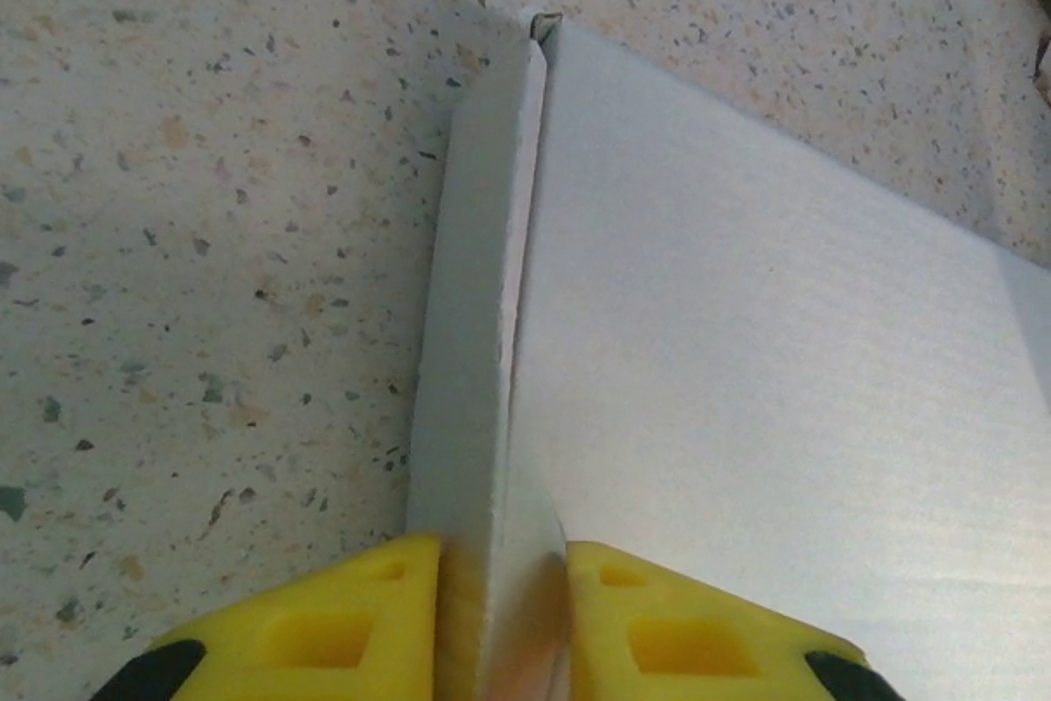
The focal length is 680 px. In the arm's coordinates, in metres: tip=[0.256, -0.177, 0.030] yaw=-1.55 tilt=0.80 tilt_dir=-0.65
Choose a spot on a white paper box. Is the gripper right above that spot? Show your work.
White paper box: pixel (769, 378)
Where the gripper would land: (503, 578)
Error right in the picture ≈ 0.053 m
Error up in the picture ≈ 0.028 m
Picture right, in the arm's axes = (cos(yaw), sin(yaw)) = (cos(-1.55), sin(-1.55)) = (0.021, -1.000)
Picture up, in the arm's axes = (-sin(yaw), cos(yaw)) = (1.000, 0.021)
Move = error right * picture right + error up * picture up = 0.053 * (0.021, -1.000) + 0.028 * (1.000, 0.021) = (0.029, -0.052) m
New position = tip + move = (0.256, -0.177) + (0.029, -0.052) = (0.285, -0.229) m
Distance to move = sqrt(0.029^2 + (-0.052)^2) = 0.060 m
Lined up (within 0.02 m)? 0.060 >= 0.02, so no
